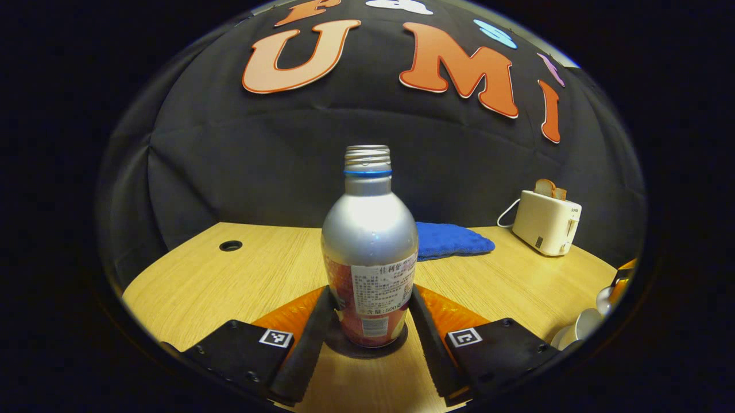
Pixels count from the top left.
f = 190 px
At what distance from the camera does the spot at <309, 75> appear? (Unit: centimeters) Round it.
It's 31 centimeters away.
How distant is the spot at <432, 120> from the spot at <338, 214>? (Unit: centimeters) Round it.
About 40 centimeters.
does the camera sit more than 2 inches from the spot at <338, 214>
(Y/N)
Y.
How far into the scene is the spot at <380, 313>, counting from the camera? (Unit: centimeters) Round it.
I'd estimate 10 centimeters.
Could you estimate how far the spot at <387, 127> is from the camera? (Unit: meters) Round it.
Its depth is about 0.37 meters.
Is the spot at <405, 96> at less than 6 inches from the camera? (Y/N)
N.
